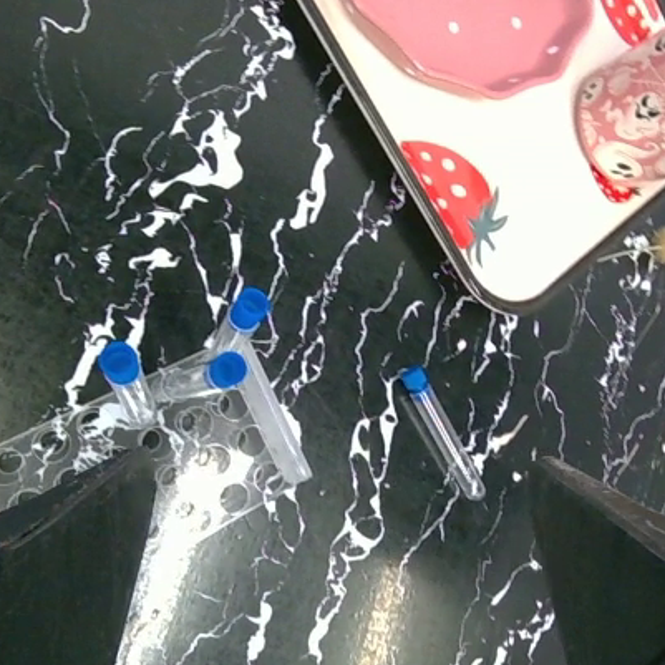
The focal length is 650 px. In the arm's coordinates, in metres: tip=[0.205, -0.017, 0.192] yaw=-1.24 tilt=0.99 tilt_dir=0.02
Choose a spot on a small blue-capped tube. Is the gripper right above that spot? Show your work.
Small blue-capped tube: pixel (455, 458)
Going straight down, the gripper lands at: (186, 436)
Gap right in the picture ~ 0.157 m
Gap up in the picture ~ -0.014 m
Picture right, in the arm's axes = (cos(yaw), sin(yaw)) = (cos(-1.24), sin(-1.24)) = (0.325, -0.946)
Picture up, in the arm's axes = (-sin(yaw), cos(yaw)) = (0.946, 0.325)
Move = gap right * picture right + gap up * picture up = 0.157 * (0.325, -0.946) + (-0.014) * (0.946, 0.325) = (0.038, -0.153) m
New position = tip + move = (0.205, -0.017) + (0.038, -0.153) = (0.243, -0.170) m
Length of the move = sqrt(0.038**2 + (-0.153)**2) = 0.158 m
Lined up (within 0.02 m)? 0.158 >= 0.02, so no
